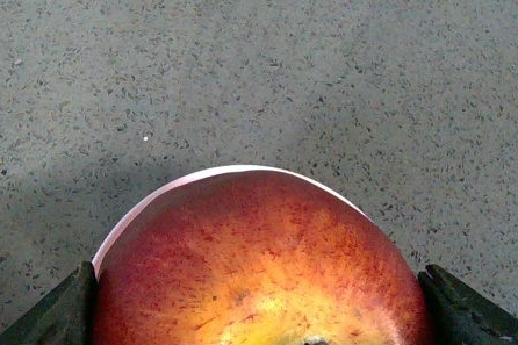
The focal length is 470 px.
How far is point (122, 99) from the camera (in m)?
0.218
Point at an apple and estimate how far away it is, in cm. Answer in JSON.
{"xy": [264, 328], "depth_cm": 7.8}
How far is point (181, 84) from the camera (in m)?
0.228
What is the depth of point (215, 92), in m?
0.230
